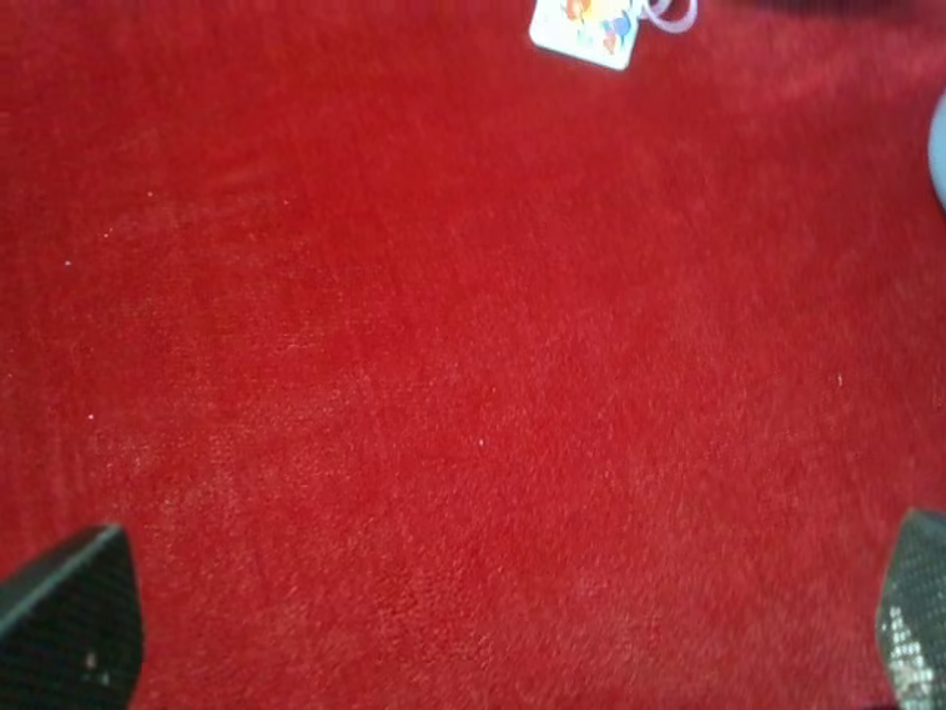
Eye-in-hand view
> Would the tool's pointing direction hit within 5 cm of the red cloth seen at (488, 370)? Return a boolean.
False
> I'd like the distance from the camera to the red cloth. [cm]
38.7 cm.
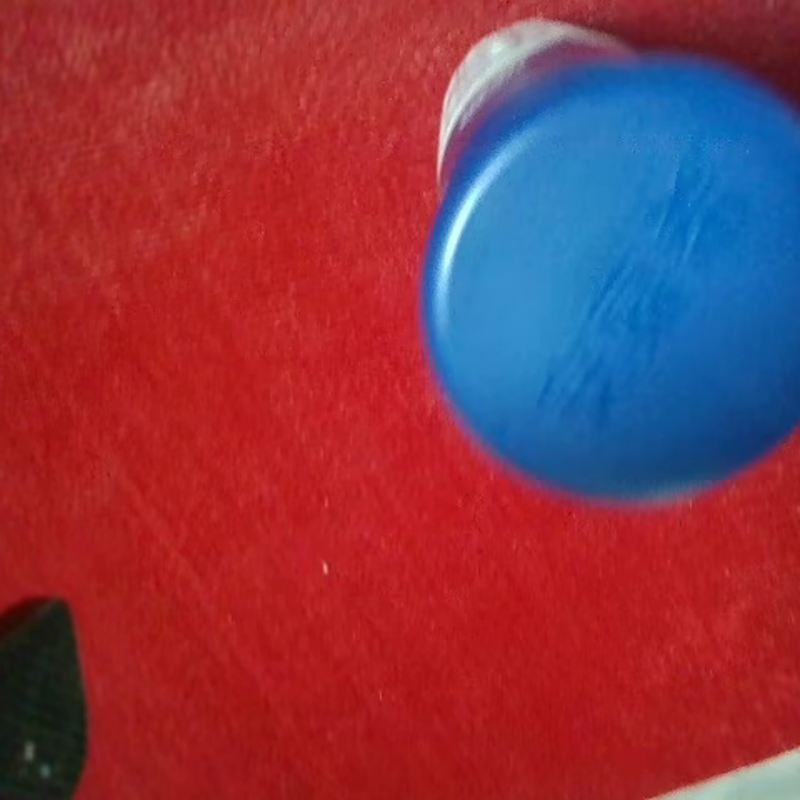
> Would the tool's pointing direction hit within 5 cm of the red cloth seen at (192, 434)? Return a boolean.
False
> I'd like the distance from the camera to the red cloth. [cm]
31.0 cm.
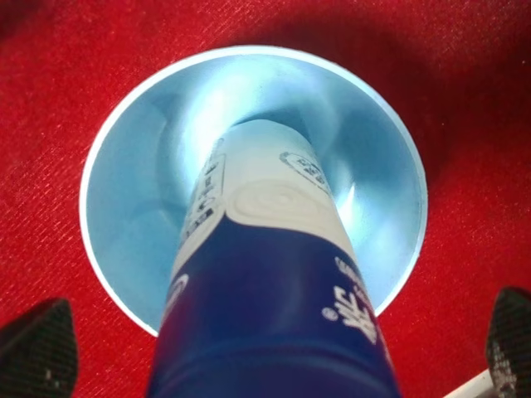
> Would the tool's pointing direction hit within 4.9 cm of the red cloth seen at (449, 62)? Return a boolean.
False
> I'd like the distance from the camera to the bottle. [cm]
8.8 cm.
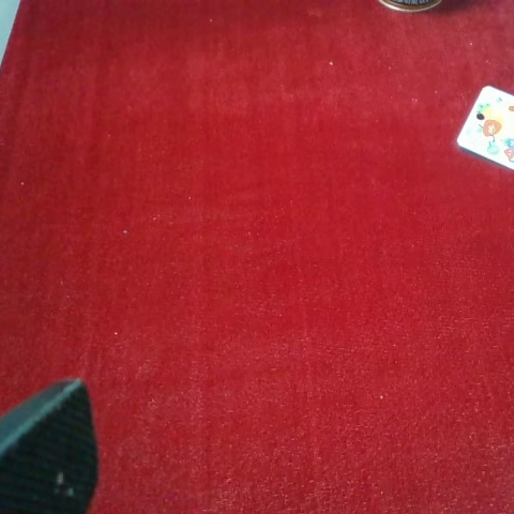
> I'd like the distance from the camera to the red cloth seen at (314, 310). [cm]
40.5 cm.
